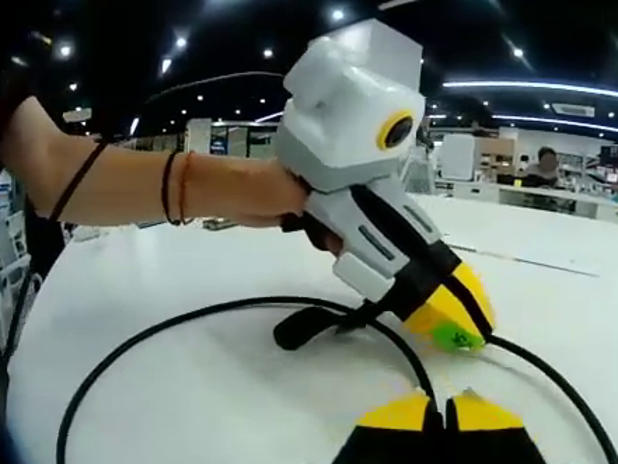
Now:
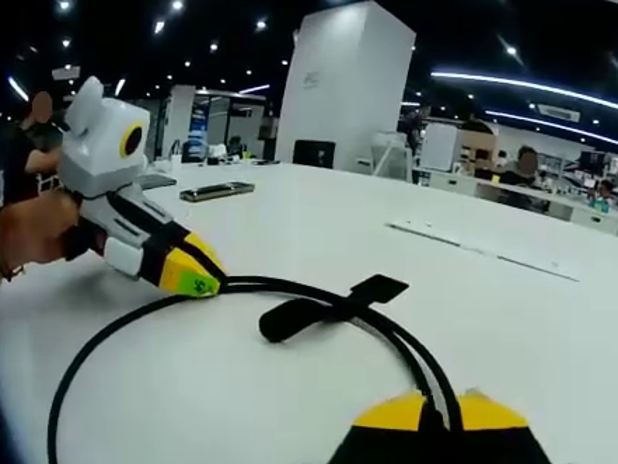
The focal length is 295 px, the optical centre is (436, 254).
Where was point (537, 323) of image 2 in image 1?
[551, 320]
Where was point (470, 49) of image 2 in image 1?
[477, 56]
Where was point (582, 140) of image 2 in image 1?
[600, 135]
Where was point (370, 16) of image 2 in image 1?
[374, 34]
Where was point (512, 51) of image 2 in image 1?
[519, 53]
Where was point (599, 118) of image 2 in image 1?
[613, 110]
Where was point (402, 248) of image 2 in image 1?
hidden
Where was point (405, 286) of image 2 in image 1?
hidden
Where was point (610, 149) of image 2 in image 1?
out of view
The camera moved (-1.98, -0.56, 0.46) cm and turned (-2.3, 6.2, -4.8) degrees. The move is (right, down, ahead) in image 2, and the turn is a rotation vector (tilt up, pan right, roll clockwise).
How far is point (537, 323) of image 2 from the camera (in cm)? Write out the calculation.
Match in image 1: (551, 320)
Lens distortion: too large to triangulate
Estimated depth ≈ 23.8 cm
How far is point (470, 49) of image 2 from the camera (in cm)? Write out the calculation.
Match in image 1: (477, 56)
Lens distortion: too large to triangulate
Estimated depth ≈ 365.4 cm
